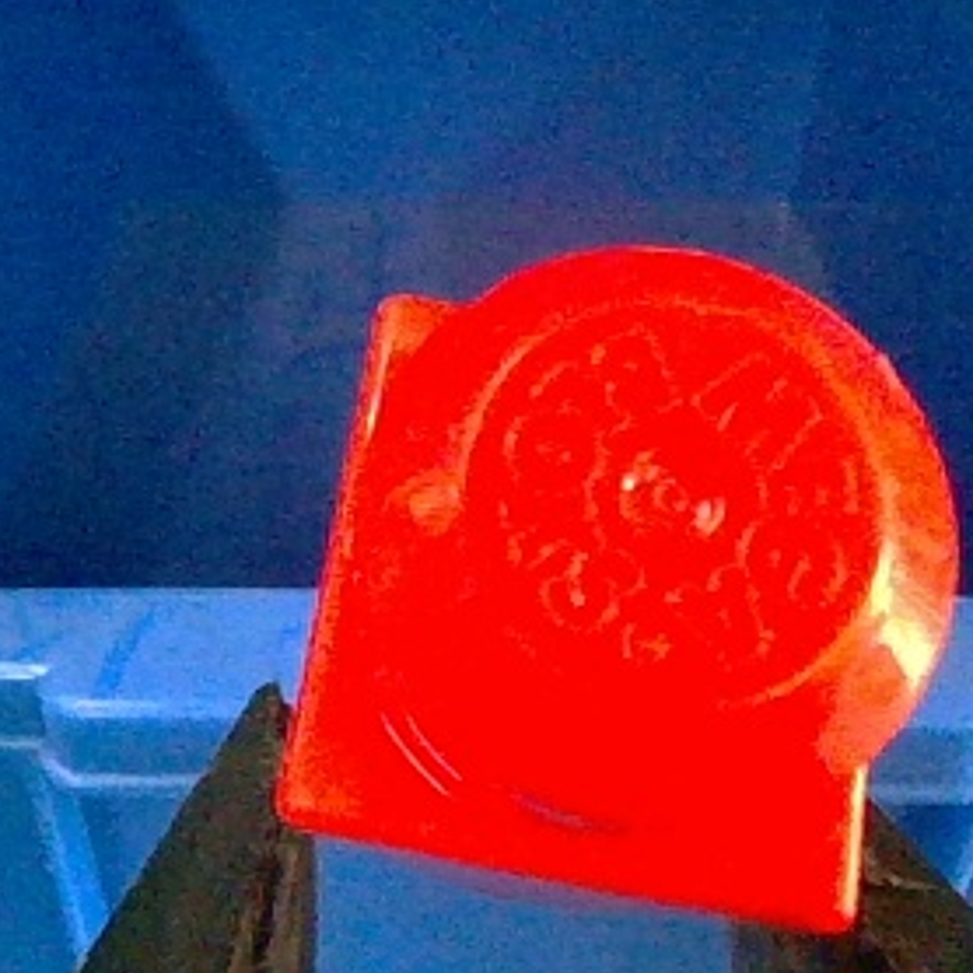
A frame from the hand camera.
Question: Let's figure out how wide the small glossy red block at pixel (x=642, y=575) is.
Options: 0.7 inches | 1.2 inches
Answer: 1.2 inches

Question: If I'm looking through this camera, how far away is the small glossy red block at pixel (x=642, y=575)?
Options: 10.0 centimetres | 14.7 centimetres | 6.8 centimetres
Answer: 6.8 centimetres

